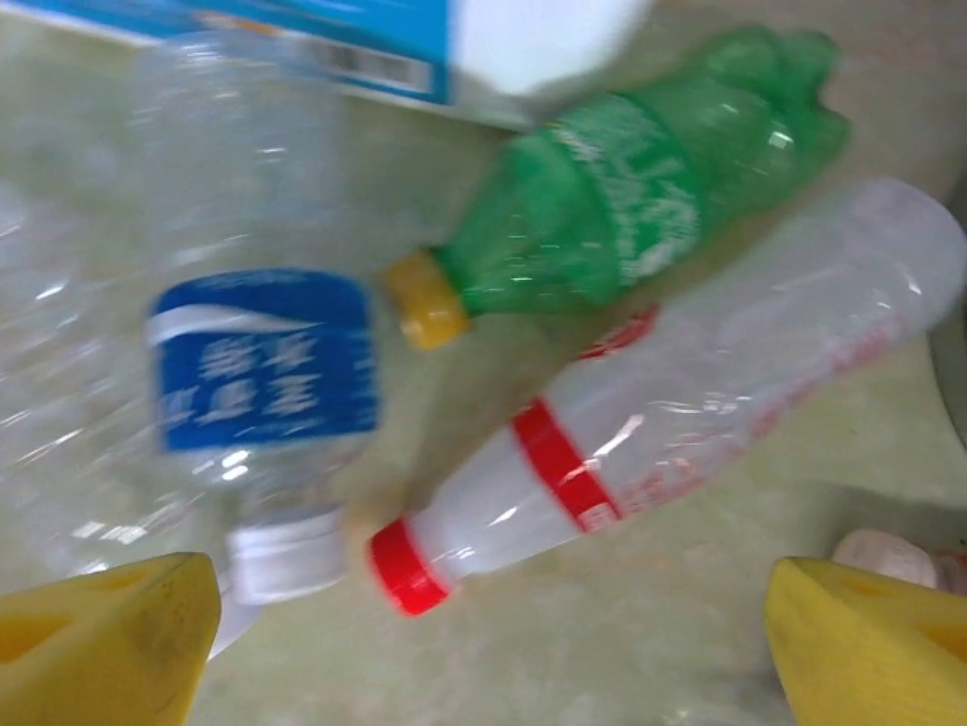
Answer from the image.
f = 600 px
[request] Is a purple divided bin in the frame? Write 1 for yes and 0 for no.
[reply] 0
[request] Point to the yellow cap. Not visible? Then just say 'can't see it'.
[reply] 428,301
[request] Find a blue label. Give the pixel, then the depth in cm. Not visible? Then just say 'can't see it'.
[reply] 265,365, 15 cm
